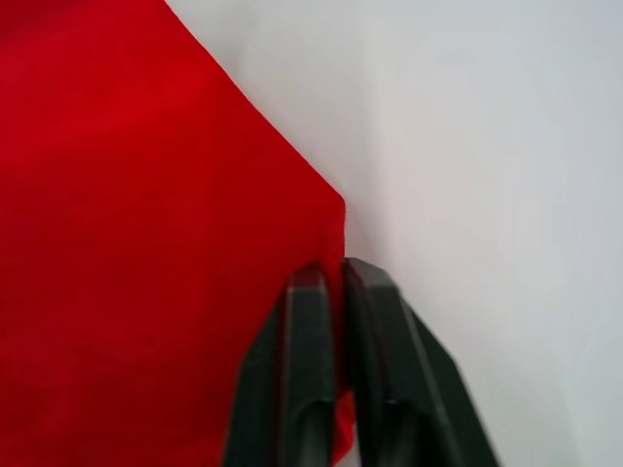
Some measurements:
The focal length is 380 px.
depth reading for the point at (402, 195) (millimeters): 112
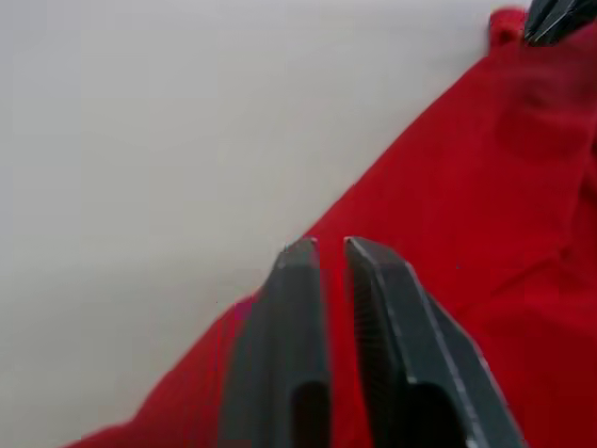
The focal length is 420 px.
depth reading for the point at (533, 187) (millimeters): 185
